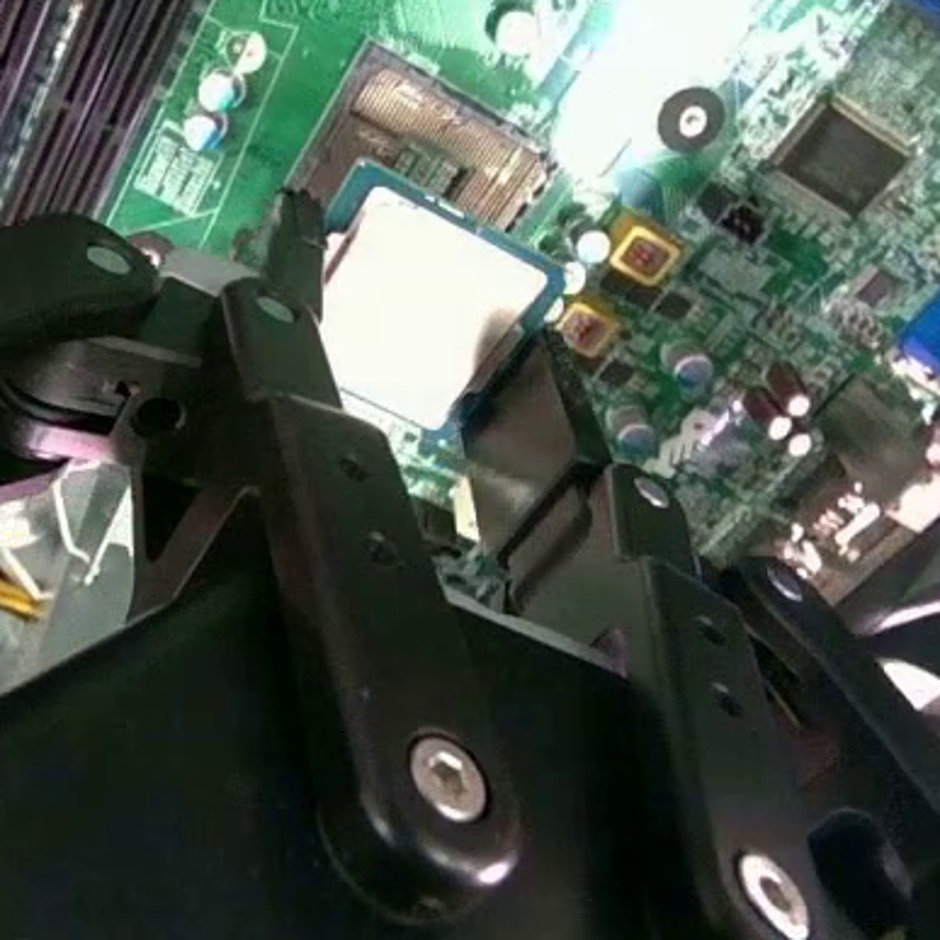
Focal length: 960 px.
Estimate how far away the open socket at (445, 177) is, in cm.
18.2
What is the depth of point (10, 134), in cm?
17.4
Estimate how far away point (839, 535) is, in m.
0.219
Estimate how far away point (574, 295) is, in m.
0.189
